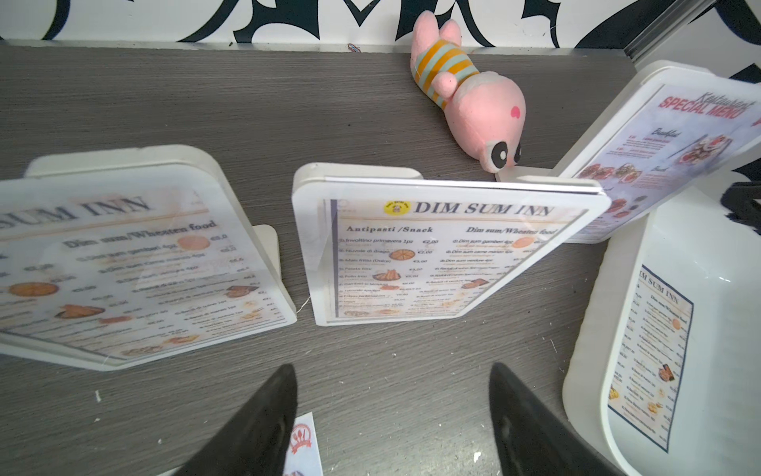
How would the fingertips need to move, in centimetres along the camera axes x right, y down, z forward, to reach the pink plush toy? Give x, y, z.
Answer: [11.2, -19.2, 22.2]
Estimate the DIM SUM INN menu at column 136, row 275's position minus the fingertip point, component-wise along the camera axes x right, y down, z forward, in centimetres.
Answer: [-14.0, -2.6, 5.3]
